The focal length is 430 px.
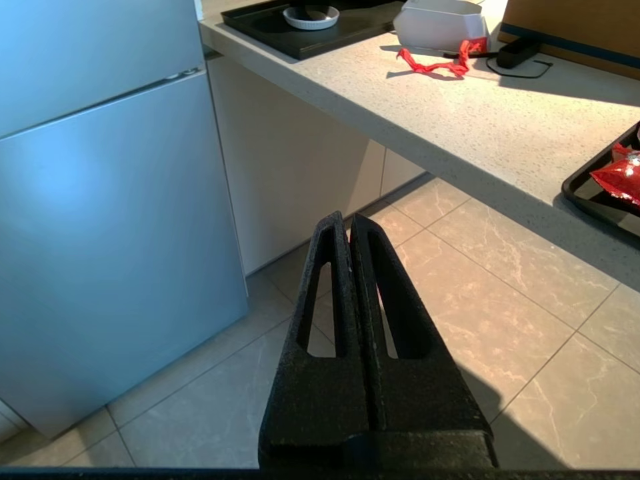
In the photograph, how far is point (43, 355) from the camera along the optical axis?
0.942m

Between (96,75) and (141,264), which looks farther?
(141,264)

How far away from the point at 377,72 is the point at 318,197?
75.1 cm

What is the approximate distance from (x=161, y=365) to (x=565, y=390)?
46.11 inches

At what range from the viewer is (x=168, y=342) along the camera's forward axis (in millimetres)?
1200

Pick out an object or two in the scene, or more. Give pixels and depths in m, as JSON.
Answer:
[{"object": "black tray", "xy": [617, 213], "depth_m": 0.430}]

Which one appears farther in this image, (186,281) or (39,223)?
(186,281)

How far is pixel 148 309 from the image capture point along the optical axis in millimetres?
1079

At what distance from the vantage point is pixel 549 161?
0.527 meters

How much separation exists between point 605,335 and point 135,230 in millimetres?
1441

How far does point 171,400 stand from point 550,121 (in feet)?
3.719

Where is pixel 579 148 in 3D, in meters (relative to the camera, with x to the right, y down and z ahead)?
(0.326, -0.116, 0.548)

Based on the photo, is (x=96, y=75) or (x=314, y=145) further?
(x=314, y=145)

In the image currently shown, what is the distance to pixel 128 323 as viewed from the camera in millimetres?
1059

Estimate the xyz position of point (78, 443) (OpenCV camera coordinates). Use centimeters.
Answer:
(-63.5, 53.4, 111.5)

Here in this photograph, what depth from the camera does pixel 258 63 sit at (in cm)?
76.8

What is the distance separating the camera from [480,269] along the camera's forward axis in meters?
1.576

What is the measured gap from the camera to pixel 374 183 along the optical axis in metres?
1.612
